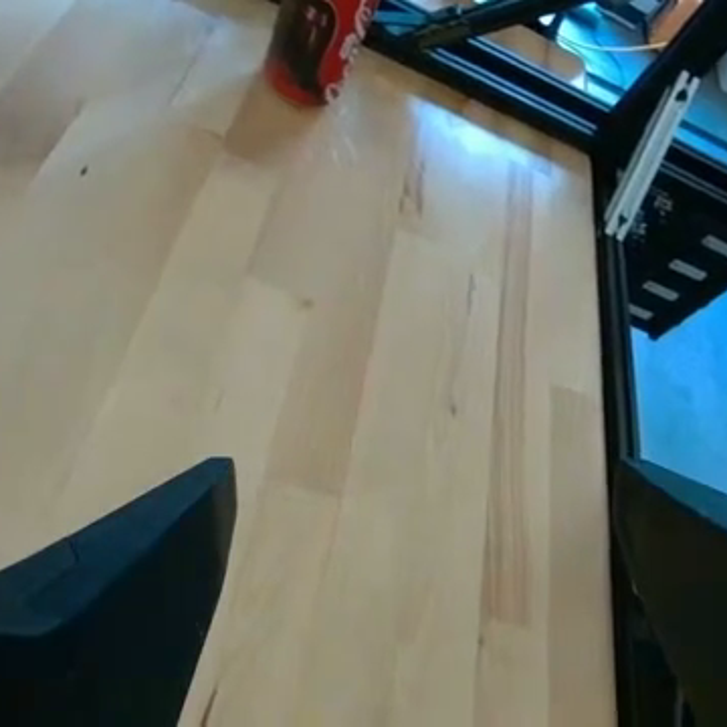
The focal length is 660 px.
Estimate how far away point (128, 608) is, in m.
0.069
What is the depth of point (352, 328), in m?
0.436
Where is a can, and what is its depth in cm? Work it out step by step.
Pixel: (320, 31)
Endpoints: (274, 35), (354, 56)
Apparent size = sqrt((354 - 274)^2 + (56 - 35)^2) = 83 px
Physical size ≈ 6.3 cm
Depth = focal length * physical size / apparent size = 660 * 6.3 / 83 = 50.1 cm
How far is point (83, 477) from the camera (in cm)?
32.7
